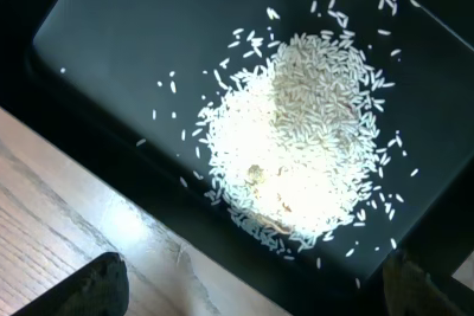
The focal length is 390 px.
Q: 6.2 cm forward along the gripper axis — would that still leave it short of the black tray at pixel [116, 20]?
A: Yep.
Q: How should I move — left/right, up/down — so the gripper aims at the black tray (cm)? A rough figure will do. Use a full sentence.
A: The alignment correction needed for the black tray in the gripper's own frame is 8 cm left and 3 cm up.
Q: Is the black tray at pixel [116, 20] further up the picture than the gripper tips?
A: Yep.
